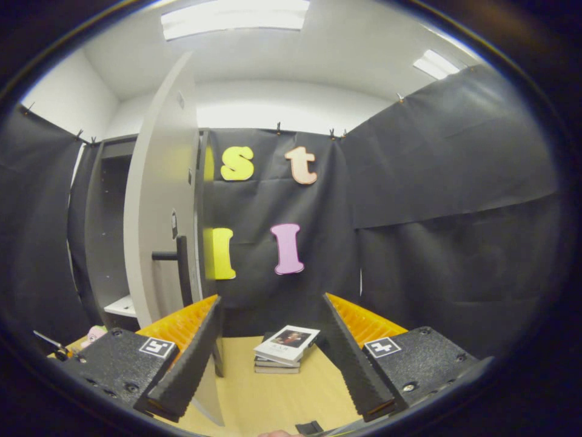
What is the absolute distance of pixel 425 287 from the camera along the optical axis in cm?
61.2

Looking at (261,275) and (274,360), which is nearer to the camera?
(274,360)

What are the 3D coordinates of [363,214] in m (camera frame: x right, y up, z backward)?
(0.375, 0.024, -0.952)

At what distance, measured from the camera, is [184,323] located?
0.092 m

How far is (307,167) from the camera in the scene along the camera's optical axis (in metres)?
1.072

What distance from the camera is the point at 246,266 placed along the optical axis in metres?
0.896

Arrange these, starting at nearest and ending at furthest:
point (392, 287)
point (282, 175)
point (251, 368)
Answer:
1. point (251, 368)
2. point (392, 287)
3. point (282, 175)

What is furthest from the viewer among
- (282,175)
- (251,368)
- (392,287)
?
(282,175)

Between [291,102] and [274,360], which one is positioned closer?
[274,360]

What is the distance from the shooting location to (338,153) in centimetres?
111.7

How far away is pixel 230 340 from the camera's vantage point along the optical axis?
72.9 centimetres

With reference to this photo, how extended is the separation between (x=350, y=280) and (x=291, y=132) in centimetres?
106.2

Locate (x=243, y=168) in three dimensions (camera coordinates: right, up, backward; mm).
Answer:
(-258, 316, -1016)

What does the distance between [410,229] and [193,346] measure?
0.852 m

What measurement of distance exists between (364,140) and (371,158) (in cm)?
14.0

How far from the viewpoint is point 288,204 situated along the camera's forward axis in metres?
1.017

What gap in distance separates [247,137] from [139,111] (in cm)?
114.3

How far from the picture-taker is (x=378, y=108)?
145.4 centimetres

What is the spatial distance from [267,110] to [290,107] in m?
0.190

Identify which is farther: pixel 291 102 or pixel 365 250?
pixel 291 102

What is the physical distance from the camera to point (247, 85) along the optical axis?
127.9cm

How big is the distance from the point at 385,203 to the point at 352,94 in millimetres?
1424

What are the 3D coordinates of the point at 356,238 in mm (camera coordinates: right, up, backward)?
(350, -120, -990)
